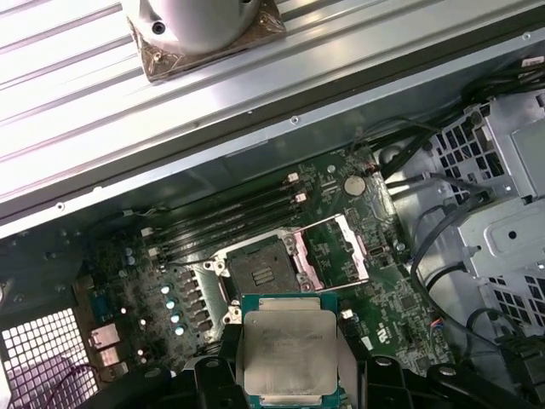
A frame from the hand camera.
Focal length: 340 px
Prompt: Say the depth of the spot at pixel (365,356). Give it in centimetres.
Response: 12.0

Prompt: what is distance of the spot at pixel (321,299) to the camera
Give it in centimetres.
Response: 16.5

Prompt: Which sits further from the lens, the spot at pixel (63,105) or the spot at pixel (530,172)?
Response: spot at pixel (63,105)

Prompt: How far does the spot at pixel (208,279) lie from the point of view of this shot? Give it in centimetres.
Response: 32.7

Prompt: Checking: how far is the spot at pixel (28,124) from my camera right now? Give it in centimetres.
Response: 36.4

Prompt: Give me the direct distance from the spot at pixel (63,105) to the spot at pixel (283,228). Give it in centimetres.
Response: 27.7

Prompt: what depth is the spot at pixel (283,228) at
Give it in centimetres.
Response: 32.7

